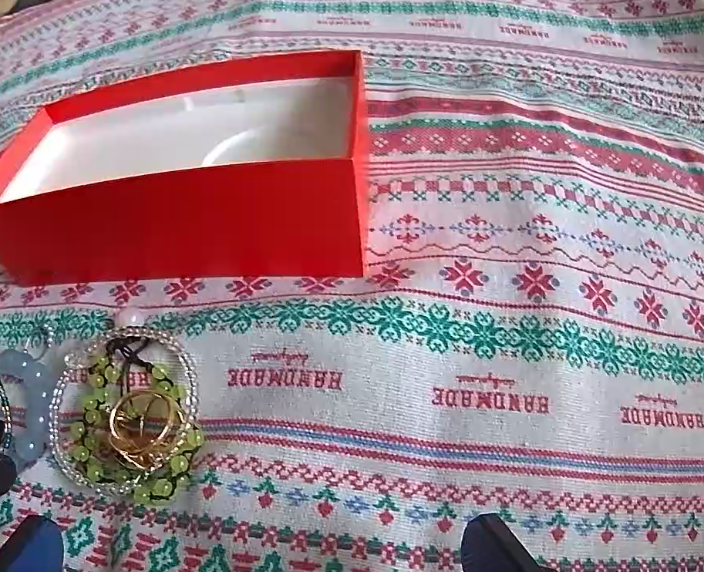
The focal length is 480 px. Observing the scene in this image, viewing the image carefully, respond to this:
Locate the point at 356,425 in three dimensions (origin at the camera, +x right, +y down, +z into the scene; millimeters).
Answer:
(2, 44, 146)

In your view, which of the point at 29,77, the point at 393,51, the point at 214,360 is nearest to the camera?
the point at 214,360

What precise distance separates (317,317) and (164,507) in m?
0.08

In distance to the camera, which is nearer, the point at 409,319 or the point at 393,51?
the point at 409,319

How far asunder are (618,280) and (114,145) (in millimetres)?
237

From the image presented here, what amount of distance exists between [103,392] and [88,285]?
0.07m

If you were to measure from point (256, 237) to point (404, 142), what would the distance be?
0.11 metres

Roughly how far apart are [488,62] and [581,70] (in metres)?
0.07

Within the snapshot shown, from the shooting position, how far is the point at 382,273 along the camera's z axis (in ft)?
0.61

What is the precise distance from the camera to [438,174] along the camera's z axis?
22.3cm

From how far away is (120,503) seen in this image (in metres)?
0.13

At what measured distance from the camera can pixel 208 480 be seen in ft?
0.45

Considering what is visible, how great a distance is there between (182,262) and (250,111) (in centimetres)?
8.0

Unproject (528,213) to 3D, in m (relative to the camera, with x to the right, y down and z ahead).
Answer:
(0.079, -0.035, 0.200)

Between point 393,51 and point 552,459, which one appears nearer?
point 552,459

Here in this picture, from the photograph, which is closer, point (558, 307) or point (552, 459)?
point (552, 459)

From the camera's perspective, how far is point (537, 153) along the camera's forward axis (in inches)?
8.88

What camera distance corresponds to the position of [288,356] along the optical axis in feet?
0.52

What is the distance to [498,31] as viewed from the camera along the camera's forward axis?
32.6 cm

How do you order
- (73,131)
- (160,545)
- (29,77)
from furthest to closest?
(29,77)
(73,131)
(160,545)

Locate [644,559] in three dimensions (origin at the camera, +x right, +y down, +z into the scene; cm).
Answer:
(10.0, 7.9, 11.3)

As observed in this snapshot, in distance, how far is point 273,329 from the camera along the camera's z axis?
163 mm

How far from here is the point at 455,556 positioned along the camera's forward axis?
4.73 inches
